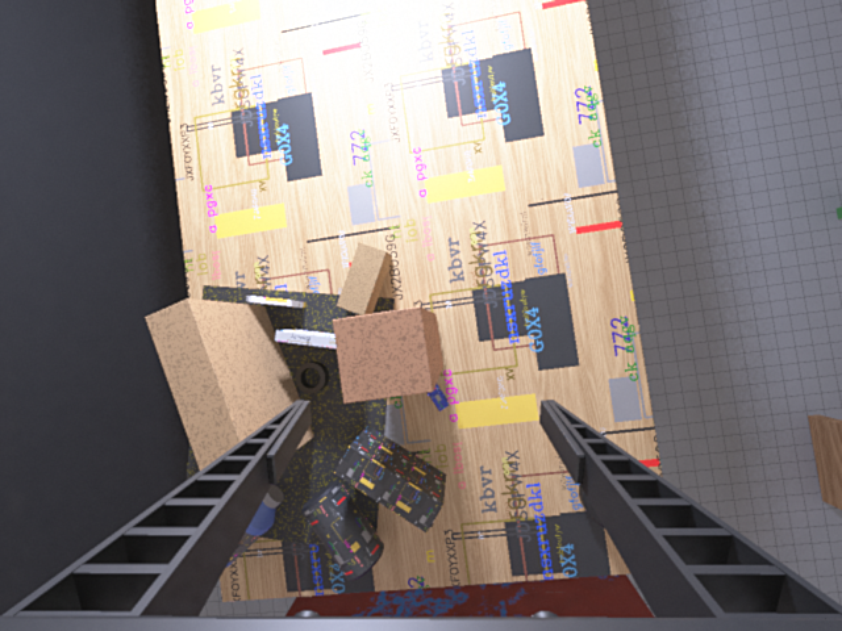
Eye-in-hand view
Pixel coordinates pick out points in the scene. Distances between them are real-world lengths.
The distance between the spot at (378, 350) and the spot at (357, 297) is 0.212 m.
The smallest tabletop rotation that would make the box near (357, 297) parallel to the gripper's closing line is 70°.
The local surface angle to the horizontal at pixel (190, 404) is 0°.
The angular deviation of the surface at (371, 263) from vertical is 90°.
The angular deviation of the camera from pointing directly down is 6°.
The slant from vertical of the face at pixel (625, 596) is 0°.
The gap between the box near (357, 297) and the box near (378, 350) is 0.019 m.
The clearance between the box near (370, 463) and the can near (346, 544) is 0.043 m.
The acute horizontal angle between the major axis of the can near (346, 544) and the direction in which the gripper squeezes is 53°.
